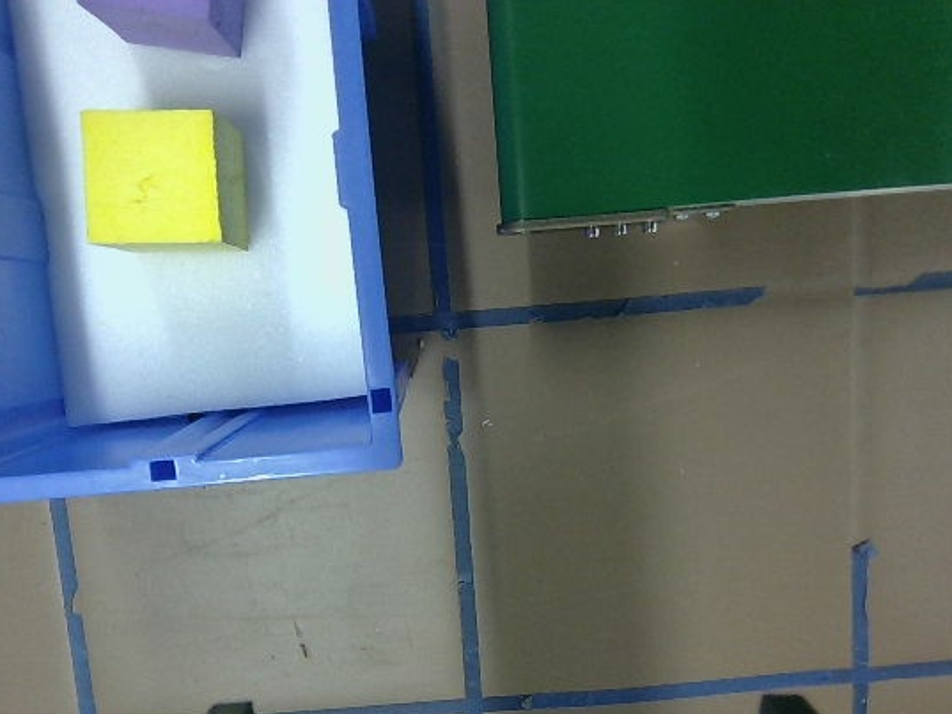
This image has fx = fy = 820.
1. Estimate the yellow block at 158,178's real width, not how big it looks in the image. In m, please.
0.077 m
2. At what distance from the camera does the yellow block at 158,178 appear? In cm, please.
37.5 cm
